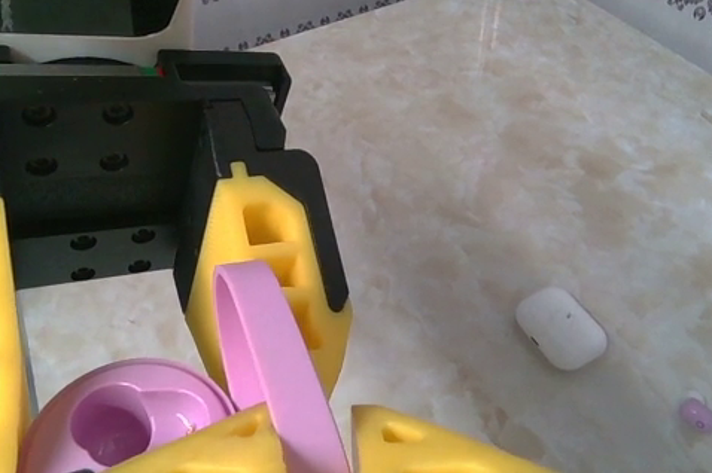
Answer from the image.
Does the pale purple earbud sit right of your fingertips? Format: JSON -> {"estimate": true}
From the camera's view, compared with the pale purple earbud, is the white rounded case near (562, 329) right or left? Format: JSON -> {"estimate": "left"}
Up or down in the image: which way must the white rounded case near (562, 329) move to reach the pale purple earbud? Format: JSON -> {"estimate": "down"}
